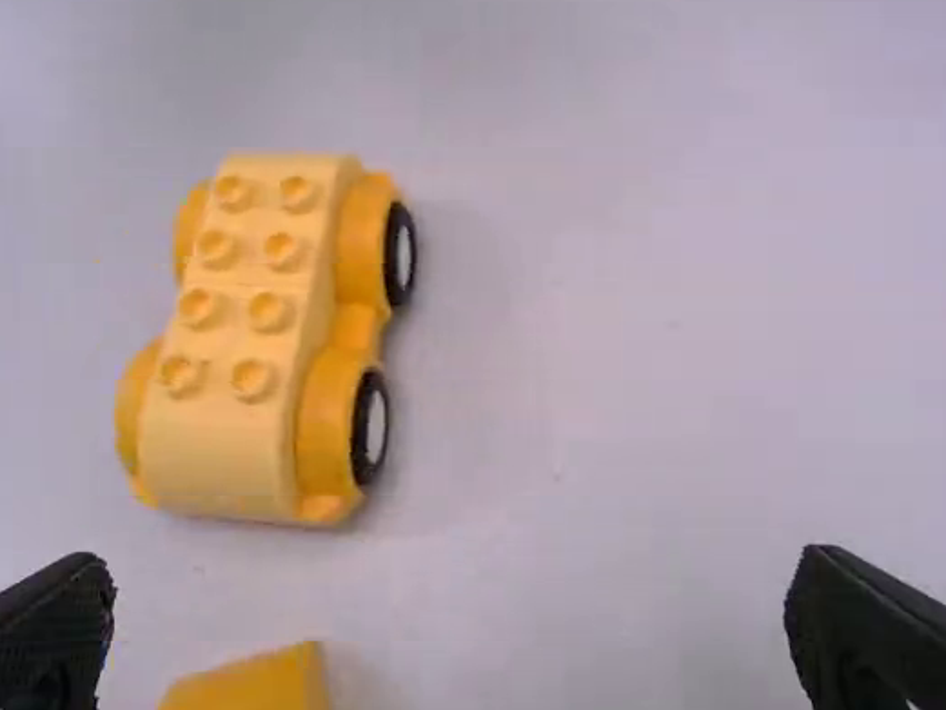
Looking down the gripper's axis, the fingertips are behind the yellow block at column 260, row 707 by 2.5cm.
Aligning the fingers with the yellow block at column 260, row 707, as seen in the wrist camera, takes a vertical move of 5.9cm down.
